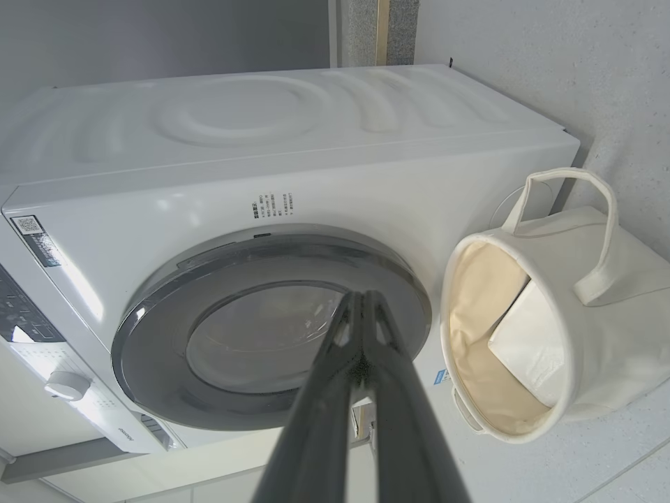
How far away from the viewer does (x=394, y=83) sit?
2.132 ft

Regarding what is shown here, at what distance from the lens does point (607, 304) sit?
33.7 centimetres

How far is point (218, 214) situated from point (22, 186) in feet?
0.663

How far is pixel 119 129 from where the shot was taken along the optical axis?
50.6cm

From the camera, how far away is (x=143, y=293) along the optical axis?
1.434 ft

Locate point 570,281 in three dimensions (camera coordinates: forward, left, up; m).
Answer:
(0.349, -0.252, -0.033)

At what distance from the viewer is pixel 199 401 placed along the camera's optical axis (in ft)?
1.943

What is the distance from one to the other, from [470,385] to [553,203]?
1.040 feet

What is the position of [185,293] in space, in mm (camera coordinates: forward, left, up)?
(430, 178, -51)

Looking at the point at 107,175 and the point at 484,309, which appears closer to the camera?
the point at 107,175

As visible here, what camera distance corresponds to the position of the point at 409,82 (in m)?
0.656

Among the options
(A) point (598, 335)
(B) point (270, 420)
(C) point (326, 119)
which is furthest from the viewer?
(B) point (270, 420)

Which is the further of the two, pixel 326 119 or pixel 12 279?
pixel 326 119

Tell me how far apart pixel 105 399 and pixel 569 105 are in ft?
2.966

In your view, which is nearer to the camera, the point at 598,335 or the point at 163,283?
the point at 598,335

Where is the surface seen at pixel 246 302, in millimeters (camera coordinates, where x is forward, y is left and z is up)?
(480, 119, -70)

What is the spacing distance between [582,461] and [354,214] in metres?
0.646

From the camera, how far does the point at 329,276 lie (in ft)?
1.502

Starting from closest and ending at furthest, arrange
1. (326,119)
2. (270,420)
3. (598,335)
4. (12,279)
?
(598,335) < (12,279) < (326,119) < (270,420)

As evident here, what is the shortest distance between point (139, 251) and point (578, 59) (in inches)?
28.26

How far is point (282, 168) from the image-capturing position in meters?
0.421

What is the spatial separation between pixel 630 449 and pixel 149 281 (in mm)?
763

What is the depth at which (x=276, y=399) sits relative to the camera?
67.0cm
